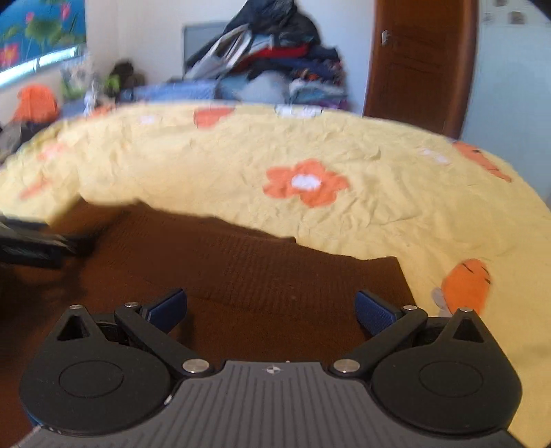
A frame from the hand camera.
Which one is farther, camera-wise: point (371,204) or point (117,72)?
point (117,72)

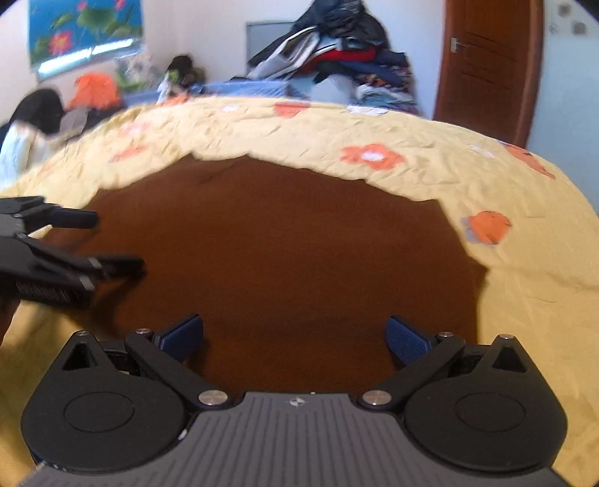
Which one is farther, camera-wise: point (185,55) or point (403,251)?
point (185,55)

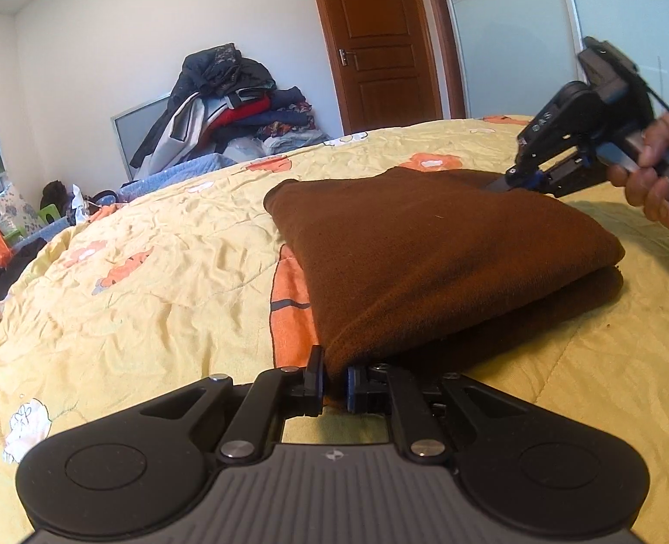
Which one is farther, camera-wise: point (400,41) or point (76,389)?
point (400,41)

